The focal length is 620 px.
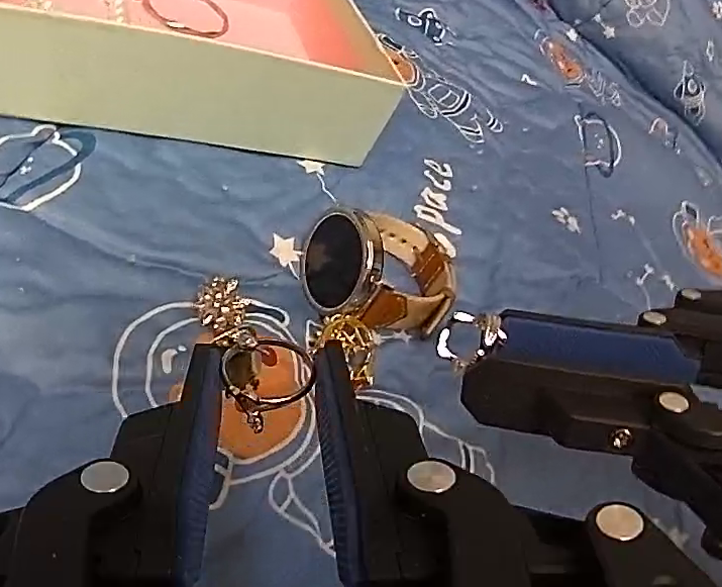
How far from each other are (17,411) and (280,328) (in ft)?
0.301

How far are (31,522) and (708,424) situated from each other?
12.0 centimetres

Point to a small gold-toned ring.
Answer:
(269, 380)

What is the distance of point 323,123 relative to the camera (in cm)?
26.0

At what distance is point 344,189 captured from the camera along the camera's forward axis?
0.273m

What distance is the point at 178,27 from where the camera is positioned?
0.296m

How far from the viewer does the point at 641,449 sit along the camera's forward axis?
12.3 cm

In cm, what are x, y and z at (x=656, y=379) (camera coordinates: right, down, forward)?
(6.8, 2.1, 13.0)

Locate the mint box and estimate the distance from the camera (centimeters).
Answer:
(122, 77), 20.7 centimeters

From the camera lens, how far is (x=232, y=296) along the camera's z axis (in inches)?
7.82

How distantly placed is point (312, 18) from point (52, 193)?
206mm

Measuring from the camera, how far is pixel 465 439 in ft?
0.694

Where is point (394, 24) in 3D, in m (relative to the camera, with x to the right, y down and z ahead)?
(0.029, -0.198, 0.431)

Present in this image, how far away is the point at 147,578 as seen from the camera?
69 mm

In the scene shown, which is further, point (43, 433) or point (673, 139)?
point (673, 139)

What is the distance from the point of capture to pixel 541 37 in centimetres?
54.6

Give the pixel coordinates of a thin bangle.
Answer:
(185, 11)

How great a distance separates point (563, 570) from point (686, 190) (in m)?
0.482

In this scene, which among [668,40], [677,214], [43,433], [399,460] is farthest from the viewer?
[668,40]

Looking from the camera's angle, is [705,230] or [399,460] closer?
[399,460]
